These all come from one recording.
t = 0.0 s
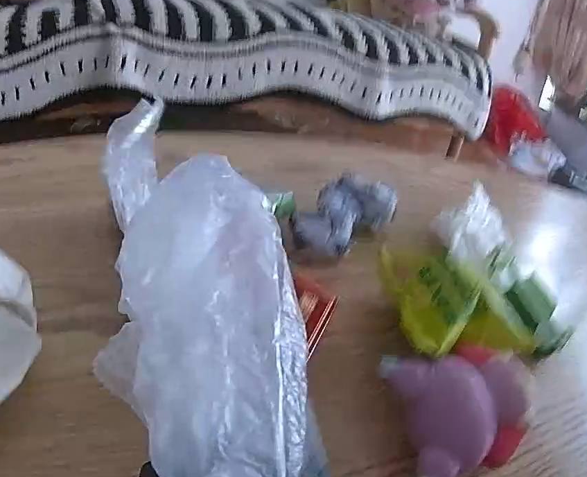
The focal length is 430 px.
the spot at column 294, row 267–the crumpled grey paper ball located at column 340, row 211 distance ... 4.5 cm.
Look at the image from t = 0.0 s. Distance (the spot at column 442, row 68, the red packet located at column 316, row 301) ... 104.3 cm.
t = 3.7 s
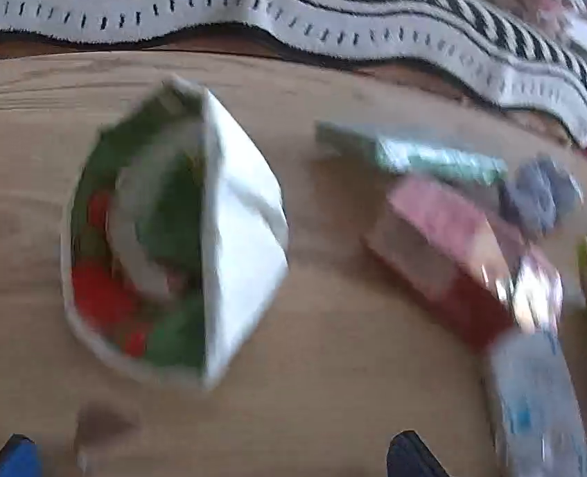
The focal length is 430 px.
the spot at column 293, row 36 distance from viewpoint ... 76.2 cm.
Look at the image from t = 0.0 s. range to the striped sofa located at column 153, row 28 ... 72.7 cm.
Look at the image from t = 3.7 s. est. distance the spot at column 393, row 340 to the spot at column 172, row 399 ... 8.5 cm.
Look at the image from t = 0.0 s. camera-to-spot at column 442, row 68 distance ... 103.0 cm.
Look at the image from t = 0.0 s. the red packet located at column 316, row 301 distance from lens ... 19.8 cm.
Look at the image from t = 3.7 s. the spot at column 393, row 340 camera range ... 15.7 cm.
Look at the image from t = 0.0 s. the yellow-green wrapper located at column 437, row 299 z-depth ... 20.1 cm.
